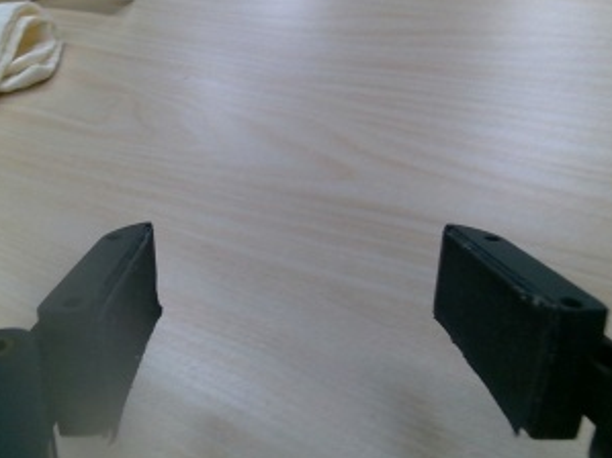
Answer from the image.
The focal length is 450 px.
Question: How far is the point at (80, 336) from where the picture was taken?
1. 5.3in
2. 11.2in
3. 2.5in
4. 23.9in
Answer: 3. 2.5in

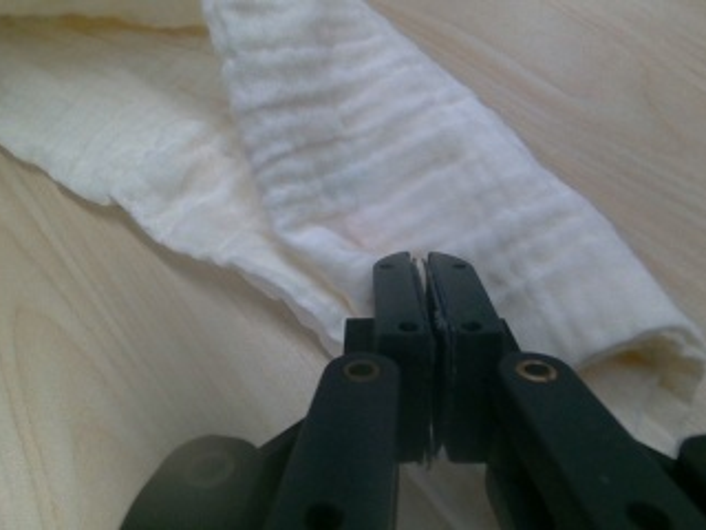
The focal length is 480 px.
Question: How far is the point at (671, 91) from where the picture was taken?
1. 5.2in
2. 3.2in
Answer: 1. 5.2in

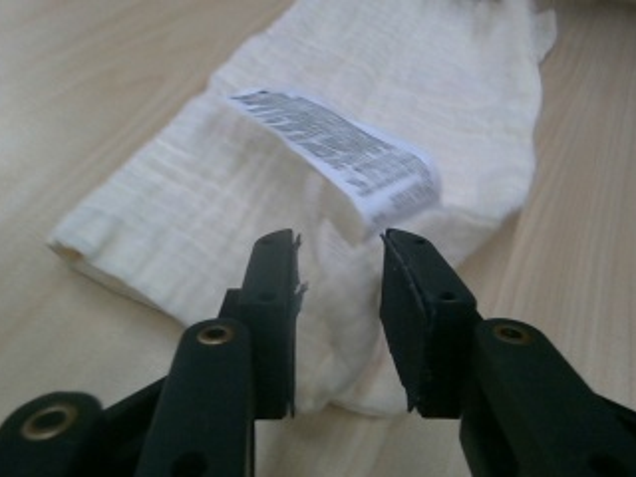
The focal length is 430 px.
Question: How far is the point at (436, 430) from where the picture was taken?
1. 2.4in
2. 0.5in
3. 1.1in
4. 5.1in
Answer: 4. 5.1in

